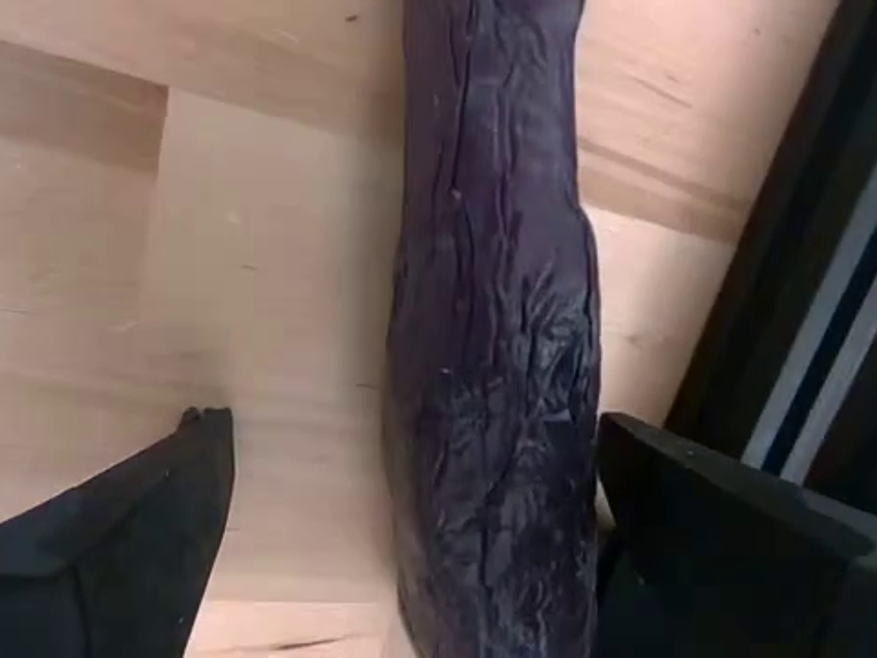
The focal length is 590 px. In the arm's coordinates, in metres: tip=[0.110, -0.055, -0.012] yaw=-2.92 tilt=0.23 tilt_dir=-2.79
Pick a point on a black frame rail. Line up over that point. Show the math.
Black frame rail: at (835, 313)
Going straight down, the gripper lands at: (422, 433)
Error right in the image: about 0.090 m
Error up in the image: about 0.018 m
Image right, in the arm's axes = (cos(yaw), sin(yaw)) = (cos(-2.92), sin(-2.92)) = (-0.976, -0.220)
Image up, in the arm's axes = (-sin(yaw), cos(yaw)) = (0.220, -0.976)
Move = error right * image right + error up * image up = 0.090 * (-0.976, -0.220) + 0.018 * (0.220, -0.976) = (-0.084, -0.037) m
New position = tip + move = (0.110, -0.055) + (-0.084, -0.037) = (0.026, -0.092) m
Distance to move = sqrt((-0.084)^2 + (-0.037)^2) = 0.092 m
Lined up already (within 0.02 m)? 0.092 >= 0.02, so no
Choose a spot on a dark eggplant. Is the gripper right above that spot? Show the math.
Dark eggplant: at (490, 329)
Going straight down, the gripper lands at: (422, 433)
Error right in the image: about 0.004 m
Error up in the image: about 0.026 m
Image right, in the arm's axes = (cos(yaw), sin(yaw)) = (cos(-2.92), sin(-2.92)) = (-0.976, -0.220)
Image up, in the arm's axes = (-sin(yaw), cos(yaw)) = (0.220, -0.976)
Move = error right * image right + error up * image up = 0.004 * (-0.976, -0.220) + 0.026 * (0.220, -0.976) = (0.002, -0.026) m
New position = tip + move = (0.110, -0.055) + (0.002, -0.026) = (0.112, -0.081) m
Distance to move = sqrt(0.002^2 + (-0.026)^2) = 0.026 m
Lined up (within 0.02 m)? 0.026 >= 0.02, so no
